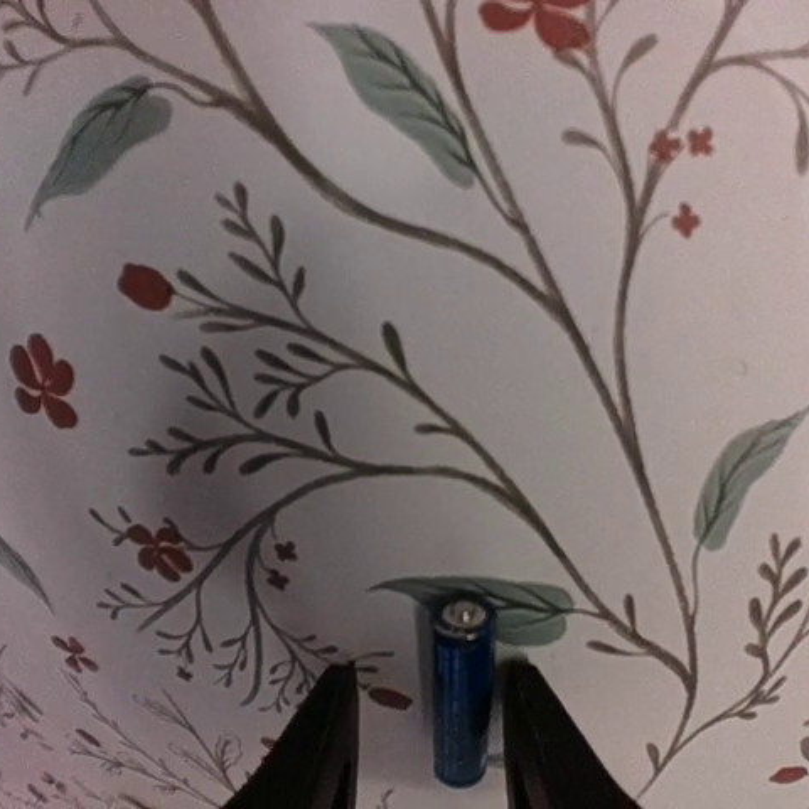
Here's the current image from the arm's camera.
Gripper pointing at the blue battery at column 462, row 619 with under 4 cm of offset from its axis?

yes

